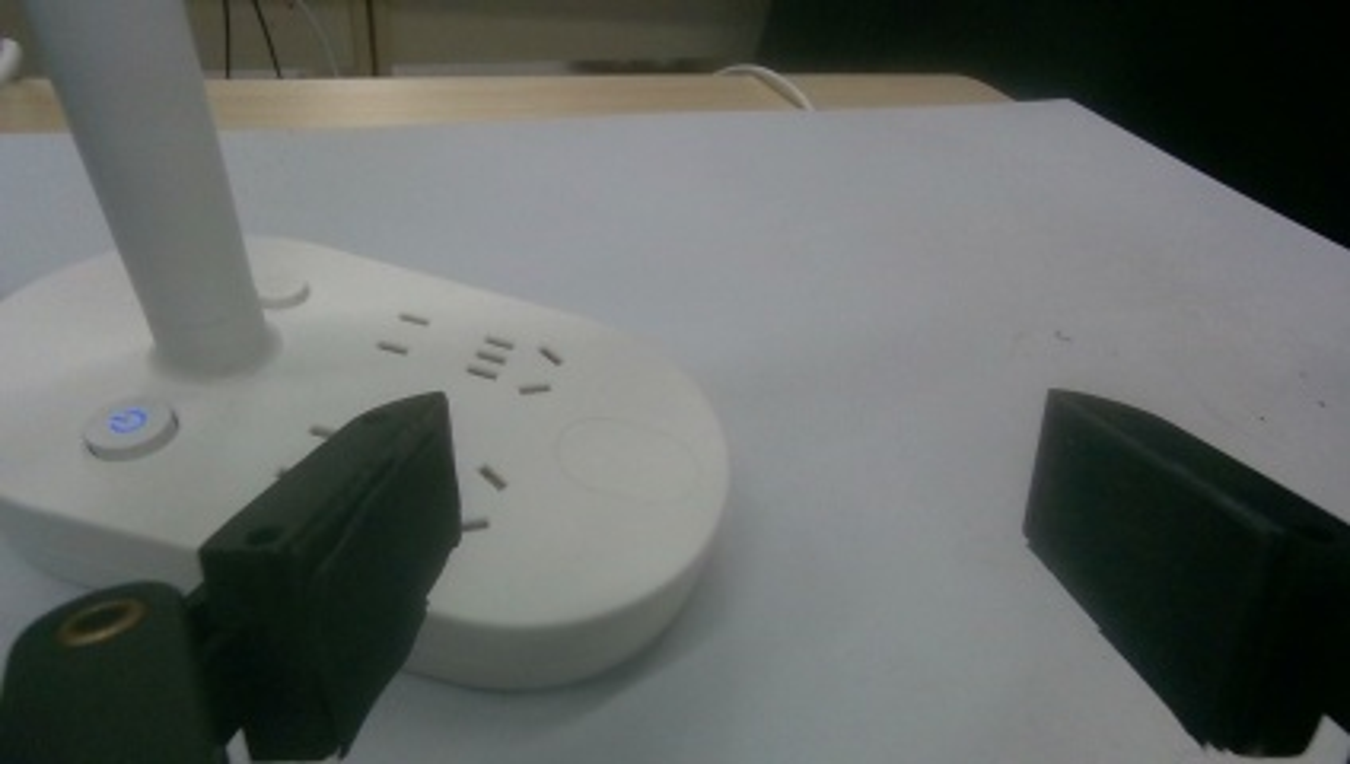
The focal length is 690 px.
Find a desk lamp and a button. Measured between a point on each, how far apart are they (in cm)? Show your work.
Desk lamp: at (170, 399), depth ≈ 15.4 cm
Button: at (128, 431), depth ≈ 14.3 cm
Offset in the image plane ≈ 0.6 cm
Depth offset = 15.4 − 14.3 = 1.1 cm
Straight-line distance = √(offset in the image plane² + depth offset²) = √(0.6² + 1.1²) = 1.3 cm
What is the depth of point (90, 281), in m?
0.175
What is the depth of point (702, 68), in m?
1.662
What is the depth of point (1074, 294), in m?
0.338
